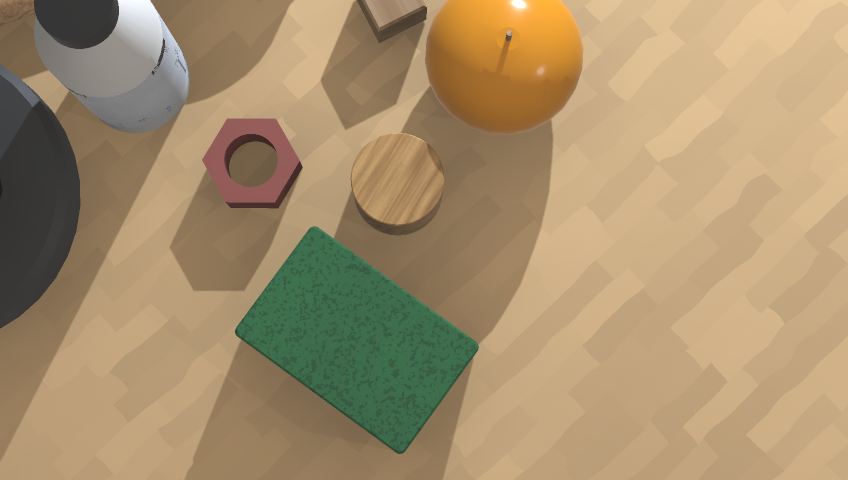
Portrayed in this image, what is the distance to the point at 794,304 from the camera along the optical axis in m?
0.74

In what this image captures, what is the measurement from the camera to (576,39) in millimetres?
702

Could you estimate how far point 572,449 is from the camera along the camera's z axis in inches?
28.78

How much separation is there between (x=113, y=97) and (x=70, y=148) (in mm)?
81

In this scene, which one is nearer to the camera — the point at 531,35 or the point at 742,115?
the point at 531,35

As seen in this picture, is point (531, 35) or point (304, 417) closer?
point (531, 35)

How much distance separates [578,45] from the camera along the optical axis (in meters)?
0.70

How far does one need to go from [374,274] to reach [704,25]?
20.0 centimetres

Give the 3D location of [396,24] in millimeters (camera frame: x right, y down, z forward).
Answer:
(-13, -99, 731)

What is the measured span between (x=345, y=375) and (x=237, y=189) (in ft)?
0.33

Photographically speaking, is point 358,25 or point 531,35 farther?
point 358,25

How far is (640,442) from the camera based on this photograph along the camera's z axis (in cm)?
73.2

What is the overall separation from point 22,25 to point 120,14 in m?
0.14

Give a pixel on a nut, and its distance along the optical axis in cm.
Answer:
(235,139), 72.6 cm

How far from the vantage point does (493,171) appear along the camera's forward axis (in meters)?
0.74

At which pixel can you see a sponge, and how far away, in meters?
(357, 339), 0.700 meters

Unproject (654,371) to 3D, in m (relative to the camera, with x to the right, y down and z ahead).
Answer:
(0.106, 0.061, 0.735)

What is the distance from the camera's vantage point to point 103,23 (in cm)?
60.7

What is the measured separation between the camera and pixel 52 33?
606 mm
